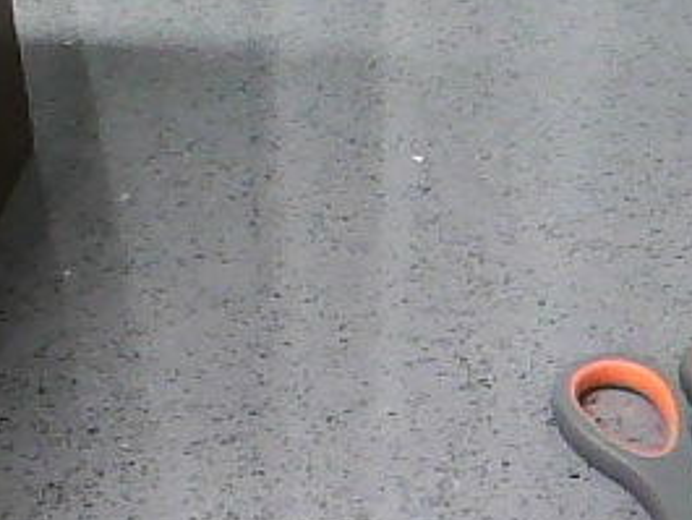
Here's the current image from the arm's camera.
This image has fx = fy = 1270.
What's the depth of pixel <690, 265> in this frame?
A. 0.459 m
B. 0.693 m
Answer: A
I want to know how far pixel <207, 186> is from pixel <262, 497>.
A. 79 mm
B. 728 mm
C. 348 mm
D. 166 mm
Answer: D
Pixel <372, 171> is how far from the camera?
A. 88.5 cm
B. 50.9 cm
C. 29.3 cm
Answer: B
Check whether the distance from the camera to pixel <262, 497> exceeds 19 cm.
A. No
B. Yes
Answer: B
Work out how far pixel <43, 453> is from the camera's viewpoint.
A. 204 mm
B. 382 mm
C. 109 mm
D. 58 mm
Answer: B
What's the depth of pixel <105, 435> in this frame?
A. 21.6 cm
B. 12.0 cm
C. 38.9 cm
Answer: C
